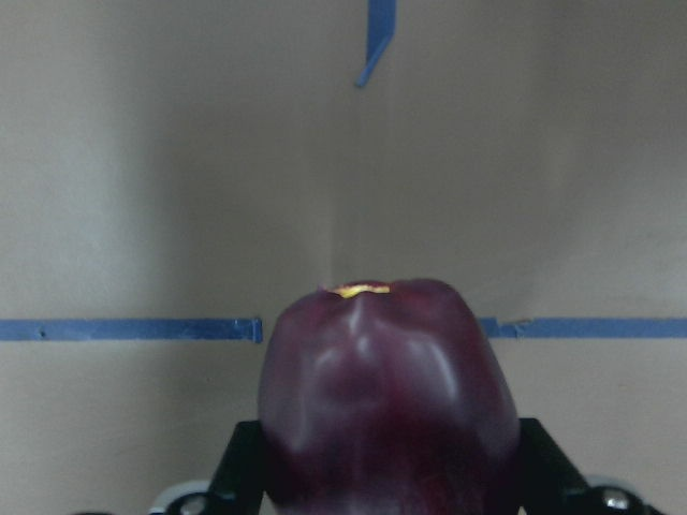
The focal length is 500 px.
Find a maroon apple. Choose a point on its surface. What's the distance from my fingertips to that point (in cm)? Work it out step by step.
Where the fingertips would meet: pixel (385, 437), depth ≈ 16.0 cm
Maroon apple: pixel (388, 410), depth ≈ 12.9 cm
Ahead = object depth − fingertip depth = 12.9 − 16.0 = -3.1 cm
Right of the fingertips ≈ -0.2 cm
Down from the fingertips ≈ -1.8 cm
Total distance = √(ahead² + right² + down²) = √((-3.1)² + (-0.2)² + (-1.8)²) = 3.6 cm
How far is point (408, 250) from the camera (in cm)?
20.1
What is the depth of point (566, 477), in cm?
11.5
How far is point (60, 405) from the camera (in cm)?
21.9
